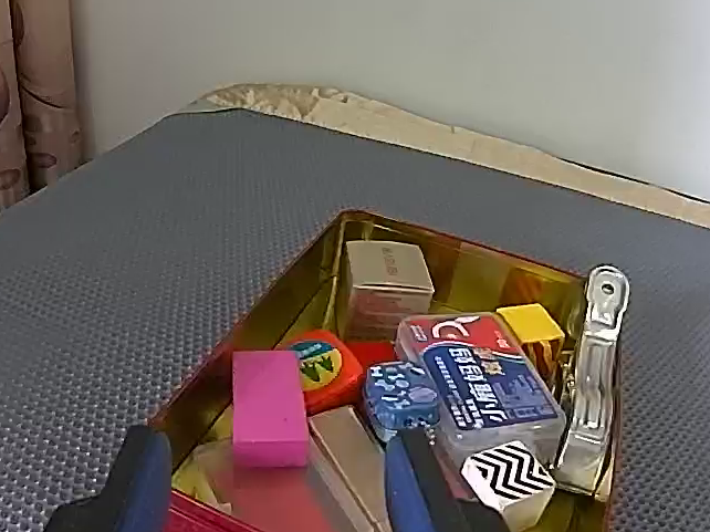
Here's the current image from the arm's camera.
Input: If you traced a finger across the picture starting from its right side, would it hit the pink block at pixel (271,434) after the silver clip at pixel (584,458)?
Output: Yes.
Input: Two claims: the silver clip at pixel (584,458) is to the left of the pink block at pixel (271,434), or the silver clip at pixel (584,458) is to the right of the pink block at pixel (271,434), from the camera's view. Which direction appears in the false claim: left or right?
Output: Left.
